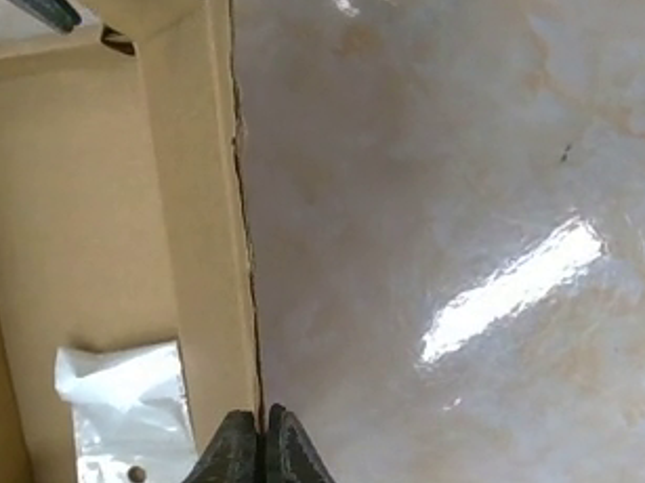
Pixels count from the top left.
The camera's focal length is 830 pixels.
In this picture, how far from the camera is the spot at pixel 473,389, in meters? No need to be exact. 0.31 m
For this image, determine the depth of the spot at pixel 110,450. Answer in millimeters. 336 mm
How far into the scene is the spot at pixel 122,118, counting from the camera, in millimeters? 300 mm
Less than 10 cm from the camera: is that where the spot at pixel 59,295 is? no
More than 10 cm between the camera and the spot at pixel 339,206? yes
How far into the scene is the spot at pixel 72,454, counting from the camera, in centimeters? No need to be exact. 34 cm
